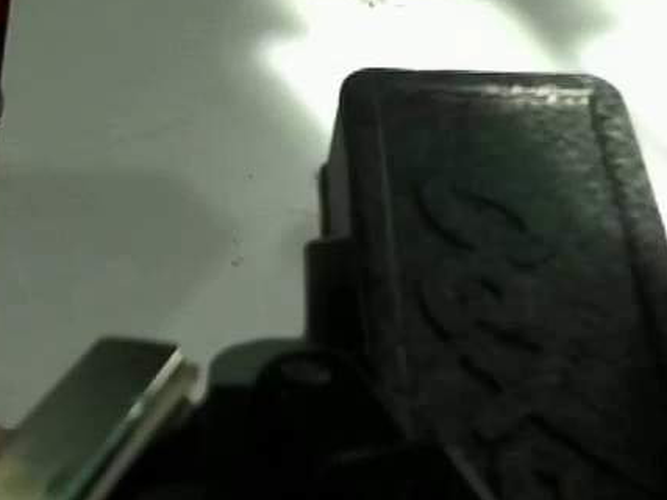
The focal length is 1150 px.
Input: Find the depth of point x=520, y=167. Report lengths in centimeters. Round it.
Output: 18 cm
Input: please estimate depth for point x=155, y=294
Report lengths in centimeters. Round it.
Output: 31 cm
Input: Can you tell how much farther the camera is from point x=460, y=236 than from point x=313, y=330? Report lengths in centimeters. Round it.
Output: 2 cm
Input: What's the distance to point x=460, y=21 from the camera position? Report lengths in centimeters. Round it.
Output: 29 cm
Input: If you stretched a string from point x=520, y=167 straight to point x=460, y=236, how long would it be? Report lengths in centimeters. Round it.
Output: 2 cm
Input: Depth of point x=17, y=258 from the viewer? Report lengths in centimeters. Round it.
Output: 31 cm
